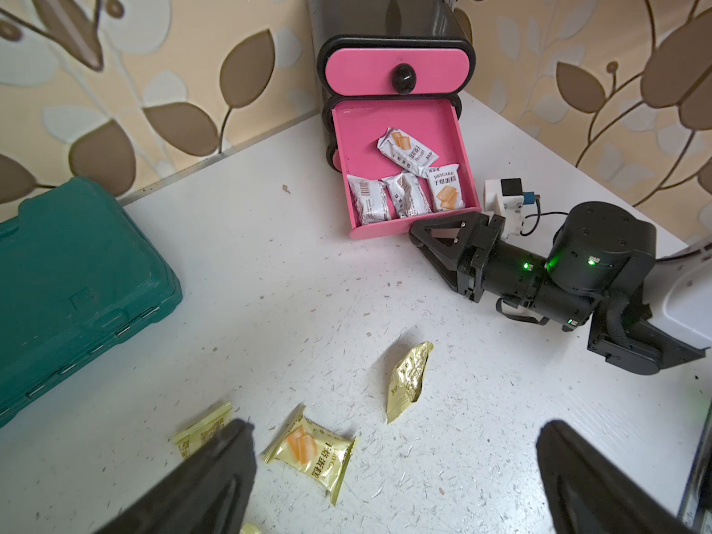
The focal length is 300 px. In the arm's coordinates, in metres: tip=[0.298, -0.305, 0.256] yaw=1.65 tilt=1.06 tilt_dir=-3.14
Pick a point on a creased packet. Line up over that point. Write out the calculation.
Creased packet: pixel (309, 447)
Going straight down, the gripper lands at: (368, 462)
Error right in the image ≈ -0.057 m
Error up in the image ≈ 0.011 m
Image right, in the arm's axes = (cos(yaw), sin(yaw)) = (cos(1.65), sin(1.65)) = (-0.079, 0.997)
Image up, in the arm's axes = (-sin(yaw), cos(yaw)) = (-0.997, -0.079)
Move = error right × image right + error up × image up = -0.057 × (-0.079, 0.997) + 0.011 × (-0.997, -0.079) = (-0.006, -0.058) m
New position = tip + move = (0.298, -0.305) + (-0.006, -0.058) = (0.292, -0.363) m
Distance to move = √((-0.006)² + (-0.058)²) = 0.058 m
Lined up to begin with (within 0.02 m)? 0.058 ≥ 0.02, so no
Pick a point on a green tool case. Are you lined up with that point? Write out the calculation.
Green tool case: pixel (75, 282)
Going straight down, the gripper lands at: (368, 462)
Error right in the image ≈ -0.295 m
Error up in the image ≈ 0.139 m
Image right, in the arm's axes = (cos(yaw), sin(yaw)) = (cos(1.65), sin(1.65)) = (-0.079, 0.997)
Image up, in the arm's axes = (-sin(yaw), cos(yaw)) = (-0.997, -0.079)
Move = error right × image right + error up × image up = -0.295 × (-0.079, 0.997) + 0.139 × (-0.997, -0.079) = (-0.115, -0.305) m
New position = tip + move = (0.298, -0.305) + (-0.115, -0.305) = (0.183, -0.610) m
Distance to move = √((-0.115)² + (-0.305)²) = 0.326 m
Lined up (within 0.02 m)? 0.326 ≥ 0.02, so no
